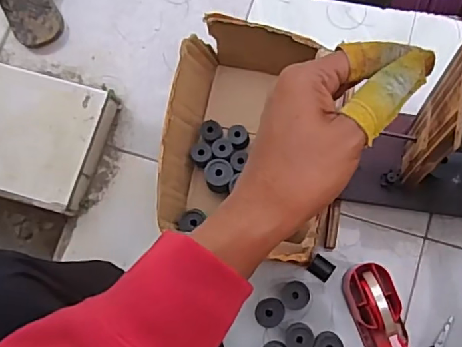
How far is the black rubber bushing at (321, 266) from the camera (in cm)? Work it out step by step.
Opposite edges: (310, 260), (331, 275)
Physical span ~ 4.1 cm
Span in the image = sqrt((331 - 310)**2 + (275 - 260)**2) = 26 px
Focal length ~ 510 px
Distance = focal length * physical span / span in the image = 510 * 4.1 / 26 = 80.4 cm
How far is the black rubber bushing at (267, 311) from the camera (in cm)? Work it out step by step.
Opposite edges: (270, 297), (270, 328)
Physical span ~ 4.8 cm
Span in the image = 328 - 297 = 31 px
Distance = focal length * physical span / span in the image = 510 * 4.8 / 31 = 79.0 cm
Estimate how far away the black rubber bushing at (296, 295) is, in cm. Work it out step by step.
Opposite edges: (295, 280), (295, 310)
Physical span ~ 4.8 cm
Span in the image = 310 - 280 = 30 px
Distance = focal length * physical span / span in the image = 510 * 4.8 / 30 = 81.6 cm
